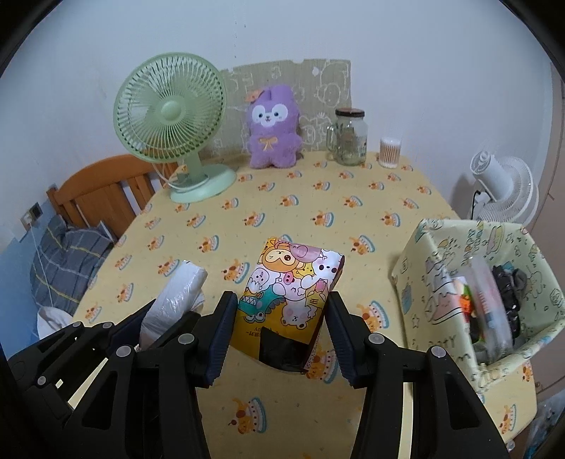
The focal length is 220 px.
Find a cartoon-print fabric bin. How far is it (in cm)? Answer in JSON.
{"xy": [422, 306], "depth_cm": 15.3}
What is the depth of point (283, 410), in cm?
15.5
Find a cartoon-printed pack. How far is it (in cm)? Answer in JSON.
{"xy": [277, 324], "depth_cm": 10.6}
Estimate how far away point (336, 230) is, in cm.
32.9
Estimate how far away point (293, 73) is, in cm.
44.8
